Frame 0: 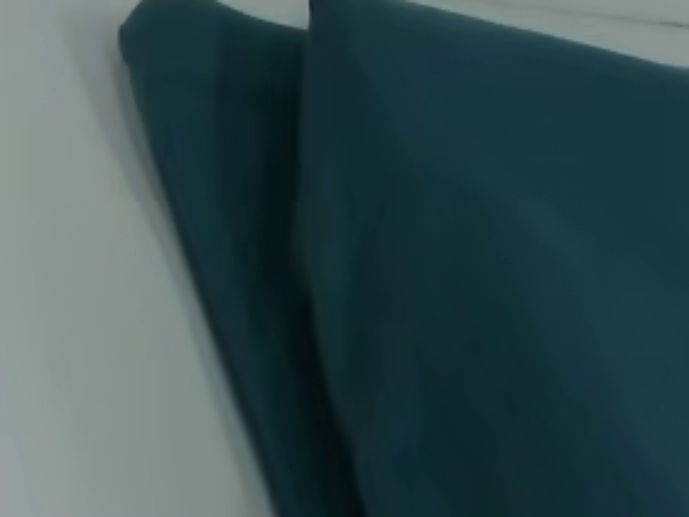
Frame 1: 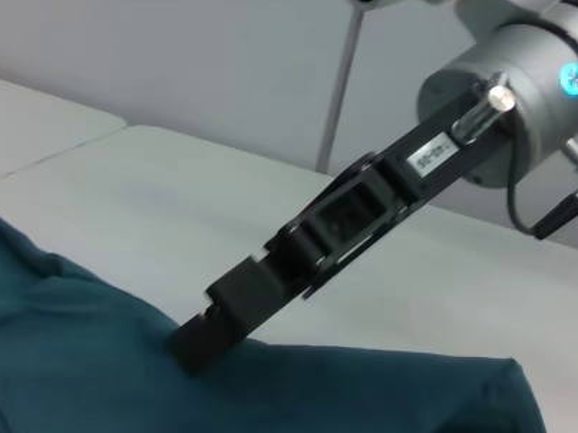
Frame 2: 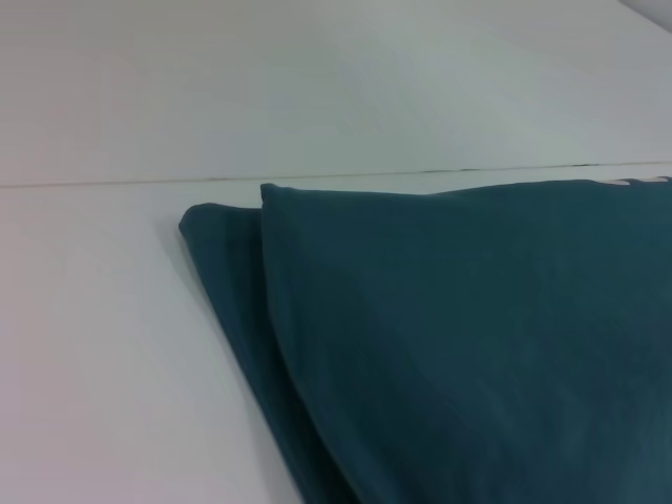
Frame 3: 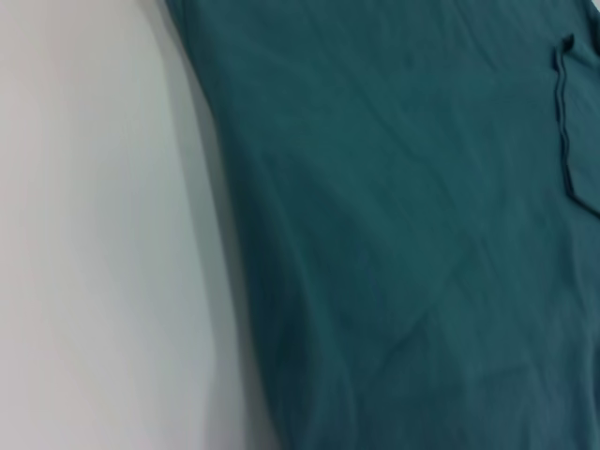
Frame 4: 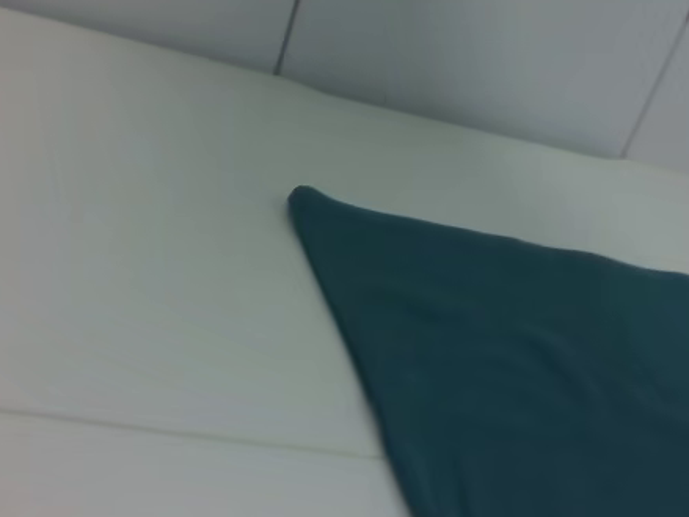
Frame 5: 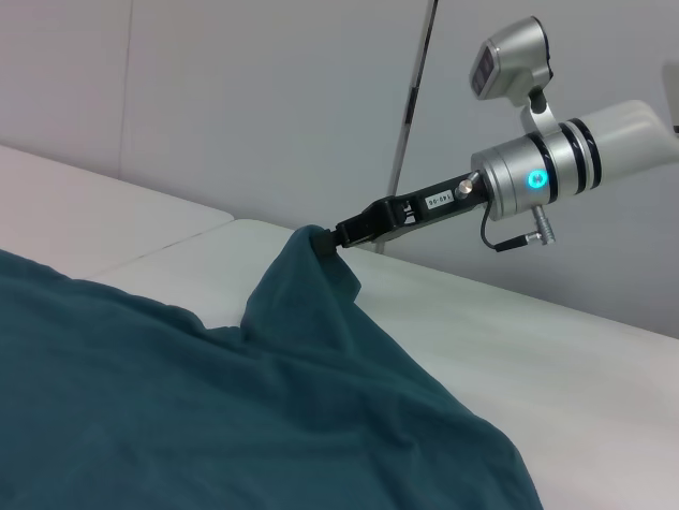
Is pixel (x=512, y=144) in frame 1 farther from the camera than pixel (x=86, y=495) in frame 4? Yes
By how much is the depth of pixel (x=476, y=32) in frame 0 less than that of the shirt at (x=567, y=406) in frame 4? 16 cm
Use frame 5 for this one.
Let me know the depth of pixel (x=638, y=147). 46 cm
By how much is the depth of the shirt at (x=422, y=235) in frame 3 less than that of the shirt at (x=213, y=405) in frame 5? 14 cm
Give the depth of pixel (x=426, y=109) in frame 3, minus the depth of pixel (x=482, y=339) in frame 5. -28 cm
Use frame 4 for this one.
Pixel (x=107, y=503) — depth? 34 cm
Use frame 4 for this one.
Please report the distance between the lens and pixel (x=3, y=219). 51 cm
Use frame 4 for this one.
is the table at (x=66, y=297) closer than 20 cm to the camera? No
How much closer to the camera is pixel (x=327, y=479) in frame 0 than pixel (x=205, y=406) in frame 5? 15 cm
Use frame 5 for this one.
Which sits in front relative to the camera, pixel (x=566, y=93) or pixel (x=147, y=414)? Pixel (x=147, y=414)
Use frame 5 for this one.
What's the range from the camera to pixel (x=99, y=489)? 33 cm
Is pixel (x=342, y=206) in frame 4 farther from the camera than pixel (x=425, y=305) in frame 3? Yes
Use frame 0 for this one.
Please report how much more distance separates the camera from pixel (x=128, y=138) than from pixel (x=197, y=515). 6 cm
